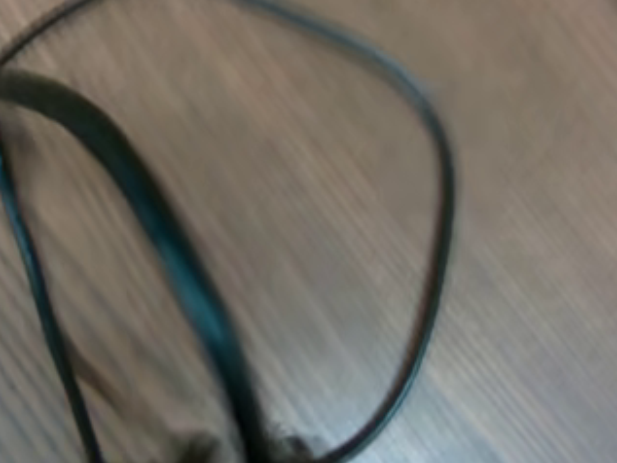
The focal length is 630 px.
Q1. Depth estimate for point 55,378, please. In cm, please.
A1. Approximately 21.8 centimeters.

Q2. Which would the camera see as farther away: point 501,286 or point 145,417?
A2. My answer is point 501,286.

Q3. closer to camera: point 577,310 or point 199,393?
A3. Point 199,393 is closer.

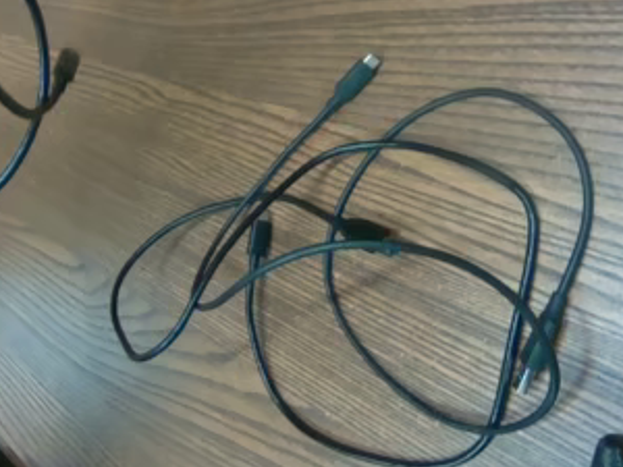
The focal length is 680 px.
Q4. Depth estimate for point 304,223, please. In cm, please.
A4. Approximately 41.7 centimeters.

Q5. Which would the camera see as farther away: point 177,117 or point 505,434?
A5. My answer is point 177,117.

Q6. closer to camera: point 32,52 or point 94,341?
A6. Point 94,341 is closer.

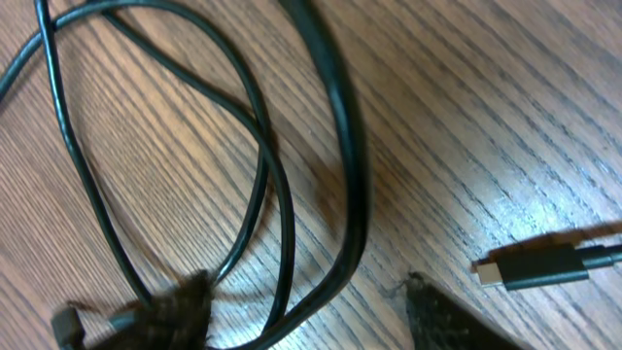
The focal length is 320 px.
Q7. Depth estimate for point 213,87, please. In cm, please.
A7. Approximately 13.7 centimeters.

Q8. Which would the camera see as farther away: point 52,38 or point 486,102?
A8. My answer is point 52,38.

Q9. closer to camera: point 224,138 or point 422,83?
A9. Point 422,83 is closer.

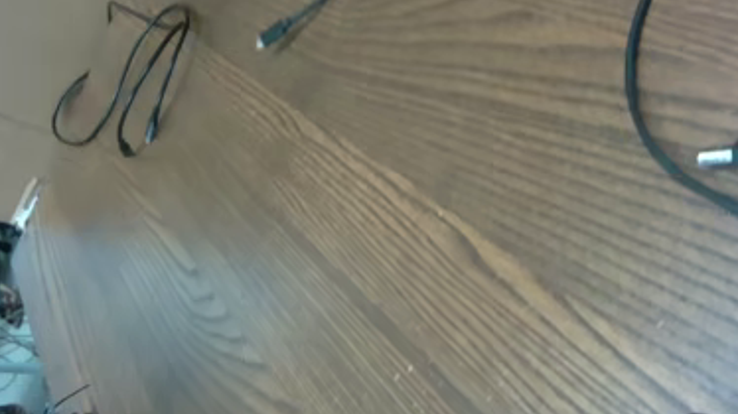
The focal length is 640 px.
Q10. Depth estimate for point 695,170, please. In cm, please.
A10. Approximately 27.4 centimeters.

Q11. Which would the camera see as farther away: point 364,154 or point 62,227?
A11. My answer is point 62,227.

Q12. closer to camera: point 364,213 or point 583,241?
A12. Point 583,241 is closer.

